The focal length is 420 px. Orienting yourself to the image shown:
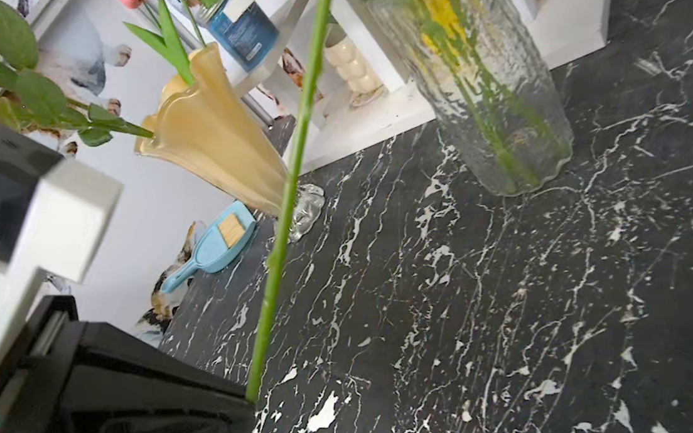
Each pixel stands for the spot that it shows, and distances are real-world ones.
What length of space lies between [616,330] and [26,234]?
310mm

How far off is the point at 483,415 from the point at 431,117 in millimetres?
346

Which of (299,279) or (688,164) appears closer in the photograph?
(688,164)

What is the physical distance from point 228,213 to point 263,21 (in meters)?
0.35

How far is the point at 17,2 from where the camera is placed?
693 millimetres

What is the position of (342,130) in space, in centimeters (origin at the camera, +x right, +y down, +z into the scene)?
(-1.1, -11.5, 65.8)

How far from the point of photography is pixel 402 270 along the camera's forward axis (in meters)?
0.42

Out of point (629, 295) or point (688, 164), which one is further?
point (688, 164)

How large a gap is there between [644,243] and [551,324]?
0.07m

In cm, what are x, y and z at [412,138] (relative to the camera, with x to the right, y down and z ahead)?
(7.7, -8.3, 54.4)

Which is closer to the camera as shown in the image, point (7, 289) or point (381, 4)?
point (7, 289)

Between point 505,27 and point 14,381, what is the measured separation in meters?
0.34

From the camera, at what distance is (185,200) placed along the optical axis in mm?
859

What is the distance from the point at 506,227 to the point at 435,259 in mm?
66

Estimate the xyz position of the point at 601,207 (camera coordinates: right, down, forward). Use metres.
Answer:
(0.182, -0.003, 0.329)

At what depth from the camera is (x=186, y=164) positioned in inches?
19.90

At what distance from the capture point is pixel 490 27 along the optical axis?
1.005ft

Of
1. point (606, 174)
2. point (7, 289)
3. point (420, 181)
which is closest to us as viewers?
point (7, 289)

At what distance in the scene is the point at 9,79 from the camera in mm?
350

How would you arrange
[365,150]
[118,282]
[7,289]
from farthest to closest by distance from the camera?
[118,282]
[365,150]
[7,289]

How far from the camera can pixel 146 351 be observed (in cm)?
19.3

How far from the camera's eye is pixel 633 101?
0.37 meters

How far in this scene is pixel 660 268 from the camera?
0.28m
